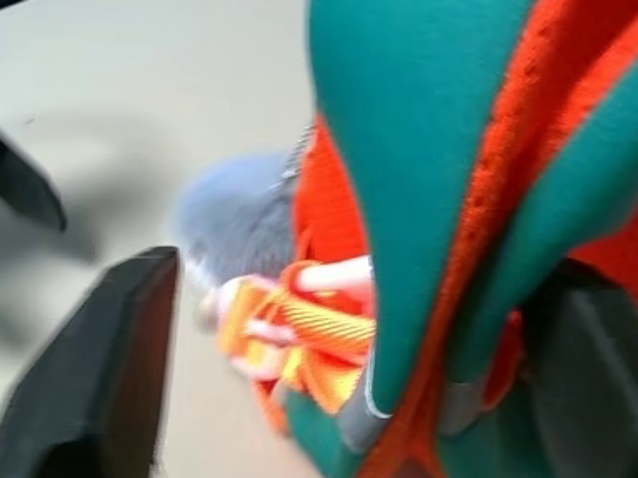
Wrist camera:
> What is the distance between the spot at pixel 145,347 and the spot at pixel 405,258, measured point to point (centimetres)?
approximately 4.4 cm
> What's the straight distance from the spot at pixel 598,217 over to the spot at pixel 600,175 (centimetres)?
approximately 0.7 cm
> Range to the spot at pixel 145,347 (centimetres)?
approximately 10.2 cm
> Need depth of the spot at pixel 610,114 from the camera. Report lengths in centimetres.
approximately 8.7 cm
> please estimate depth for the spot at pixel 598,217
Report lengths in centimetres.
approximately 9.5 cm
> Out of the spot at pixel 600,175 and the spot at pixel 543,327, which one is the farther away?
the spot at pixel 543,327
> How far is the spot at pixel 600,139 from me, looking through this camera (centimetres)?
approximately 8.9 cm
